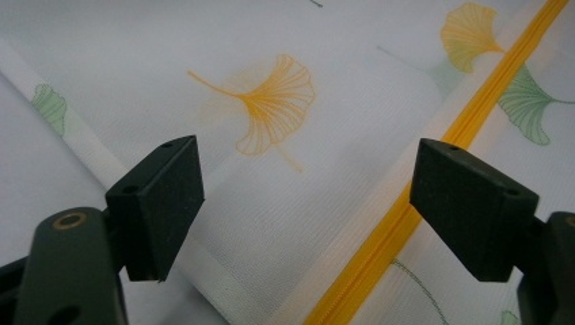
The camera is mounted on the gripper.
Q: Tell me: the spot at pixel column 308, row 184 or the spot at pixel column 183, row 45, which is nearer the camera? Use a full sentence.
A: Of the spot at pixel column 308, row 184 and the spot at pixel column 183, row 45, the lower depth value goes to the spot at pixel column 308, row 184.
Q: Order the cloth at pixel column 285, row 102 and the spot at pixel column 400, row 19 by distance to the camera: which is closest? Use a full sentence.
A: Of the cloth at pixel column 285, row 102 and the spot at pixel column 400, row 19, the one in front from the camera's view is the cloth at pixel column 285, row 102.
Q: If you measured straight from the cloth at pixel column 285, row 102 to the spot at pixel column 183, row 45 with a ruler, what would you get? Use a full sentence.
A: The estimated distance from the spot at pixel column 183, row 45 to the cloth at pixel column 285, row 102 is 6.2cm.
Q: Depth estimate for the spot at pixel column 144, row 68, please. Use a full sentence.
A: The z-distance from the camera to the spot at pixel column 144, row 68 is 14.2cm.
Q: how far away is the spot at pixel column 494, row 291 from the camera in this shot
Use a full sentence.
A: The distance from the camera to the spot at pixel column 494, row 291 is 11.0cm.
